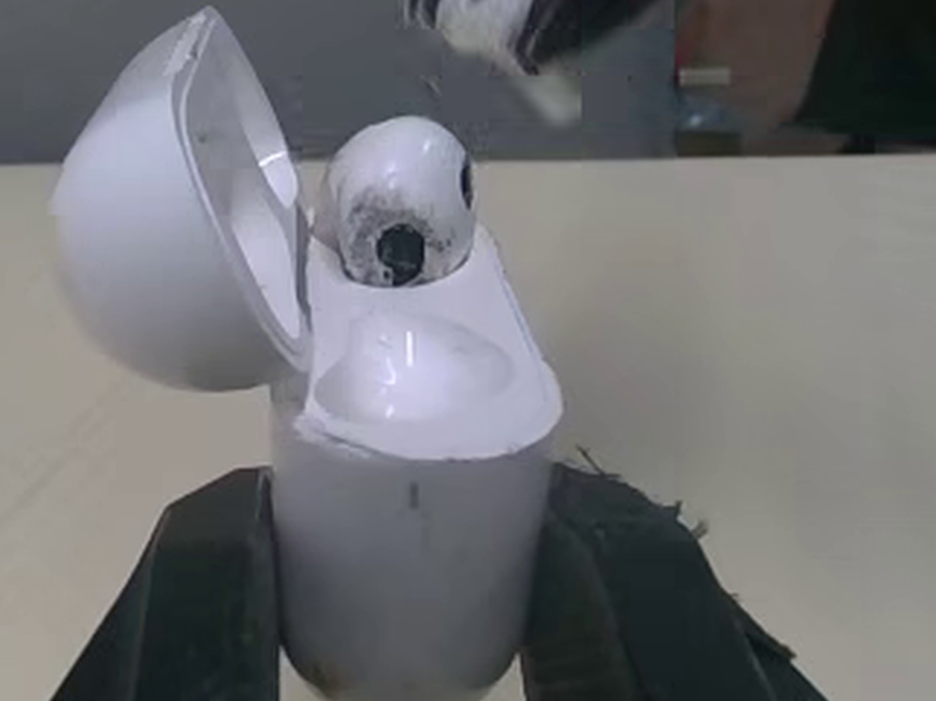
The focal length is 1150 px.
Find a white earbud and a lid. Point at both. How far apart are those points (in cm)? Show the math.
White earbud: pixel (396, 213), depth ≈ 8.6 cm
Lid: pixel (175, 205), depth ≈ 7.4 cm
Gap in the image plane ≈ 1.5 cm
Depth gap = 8.6 - 7.4 = 1.2 cm
Straight-line distance = sqrt(gap in the image plane^2 + depth gap^2) = sqrt(1.5^2 + 1.2^2) = 1.9 cm
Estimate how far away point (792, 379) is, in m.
0.361
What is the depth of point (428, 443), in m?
0.076
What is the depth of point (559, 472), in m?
0.086
